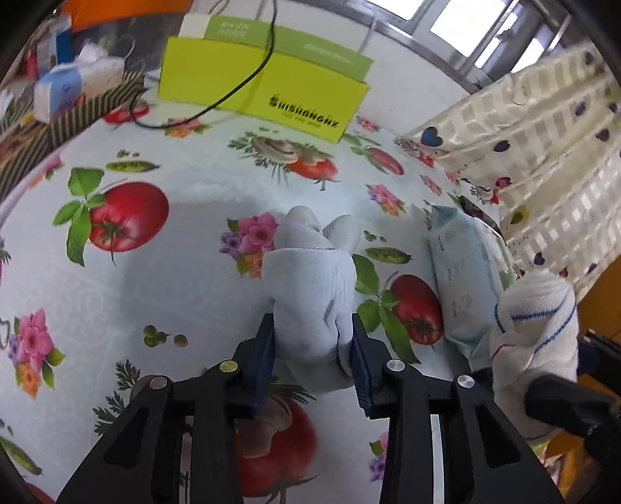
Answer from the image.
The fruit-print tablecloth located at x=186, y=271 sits 5.2 inches from the camera.
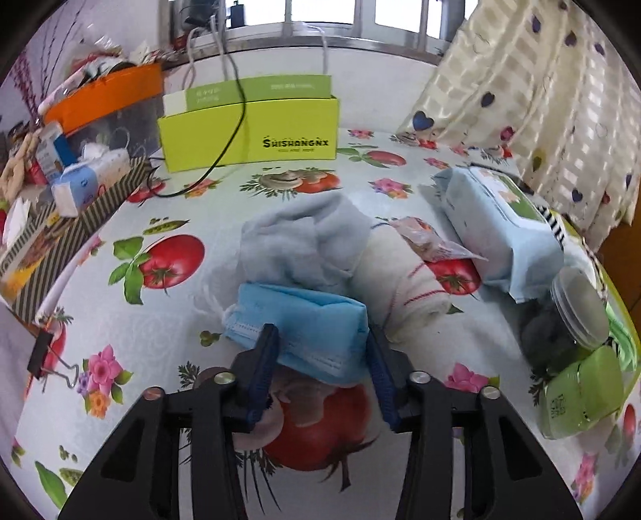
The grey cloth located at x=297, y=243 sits 4.9 inches from the camera.
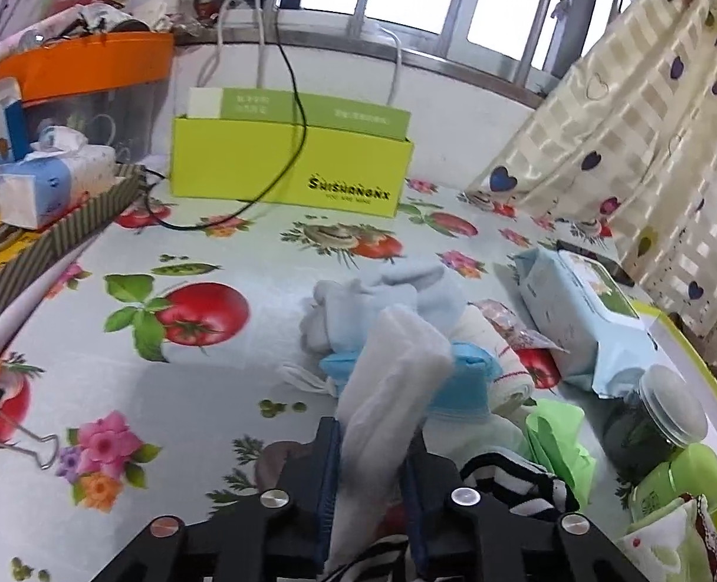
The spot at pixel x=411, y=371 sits 3.5 inches from the camera.
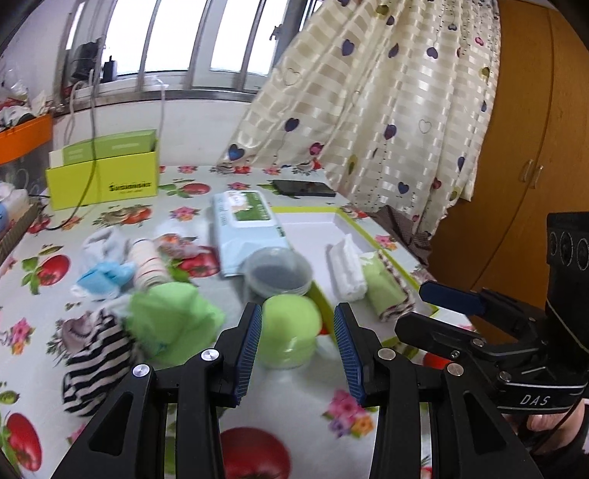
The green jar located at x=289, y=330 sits 7.0 inches from the camera.
